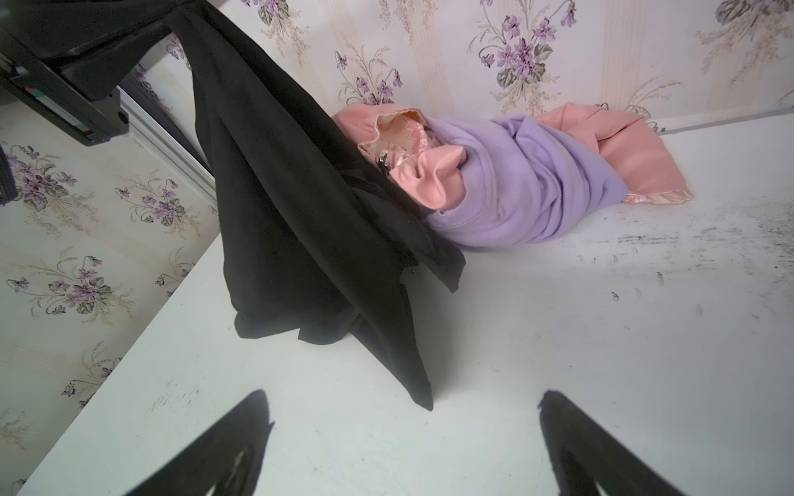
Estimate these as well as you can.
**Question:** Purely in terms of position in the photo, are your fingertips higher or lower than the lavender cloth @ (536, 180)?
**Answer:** lower

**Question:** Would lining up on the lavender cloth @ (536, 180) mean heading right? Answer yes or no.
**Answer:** yes

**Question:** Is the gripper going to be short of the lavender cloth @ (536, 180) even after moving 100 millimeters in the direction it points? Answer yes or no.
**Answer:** yes

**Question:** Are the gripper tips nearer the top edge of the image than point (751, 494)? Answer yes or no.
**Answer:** yes

